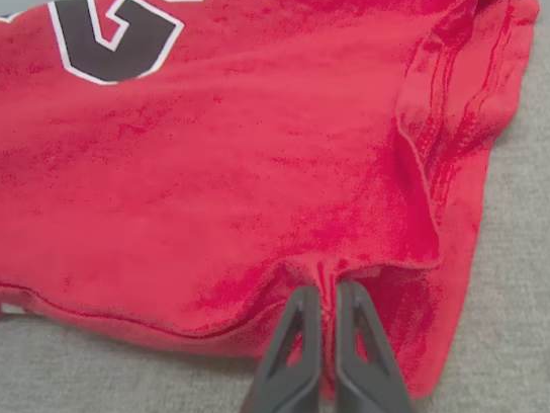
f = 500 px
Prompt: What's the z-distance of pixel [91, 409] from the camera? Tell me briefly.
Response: Estimated at 13.3 centimeters.

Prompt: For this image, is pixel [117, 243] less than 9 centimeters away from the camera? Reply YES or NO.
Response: NO

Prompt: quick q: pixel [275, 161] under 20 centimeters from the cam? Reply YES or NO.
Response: YES

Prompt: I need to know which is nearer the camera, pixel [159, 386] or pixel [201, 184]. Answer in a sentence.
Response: Pixel [159, 386] is in front.

